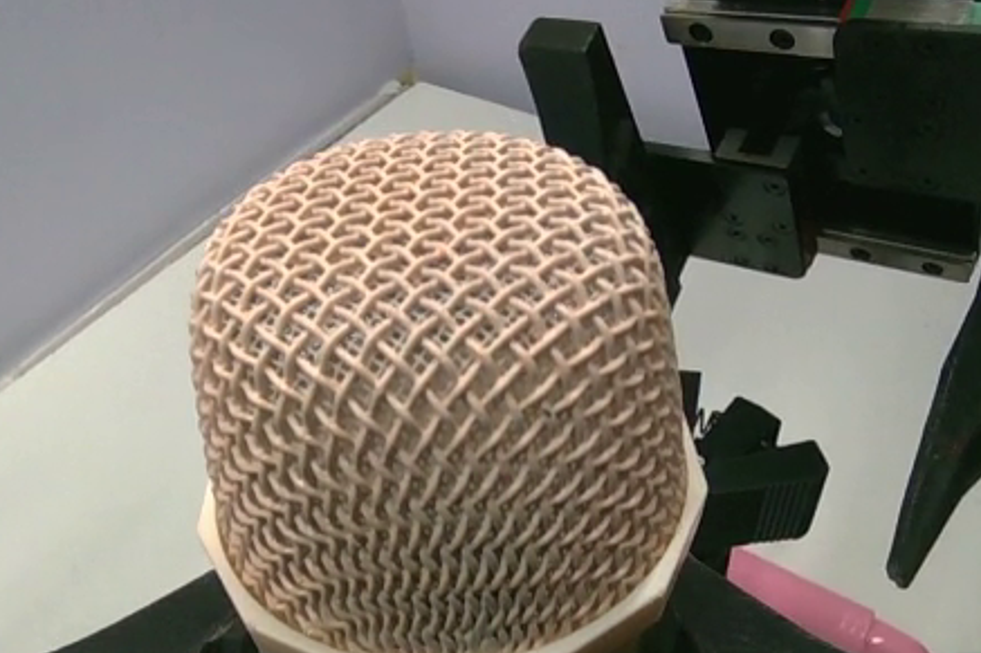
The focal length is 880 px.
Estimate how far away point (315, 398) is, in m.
0.074
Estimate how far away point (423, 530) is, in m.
0.076
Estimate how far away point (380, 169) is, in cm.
8.4
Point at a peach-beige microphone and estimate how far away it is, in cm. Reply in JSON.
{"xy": [456, 492], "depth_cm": 7.5}
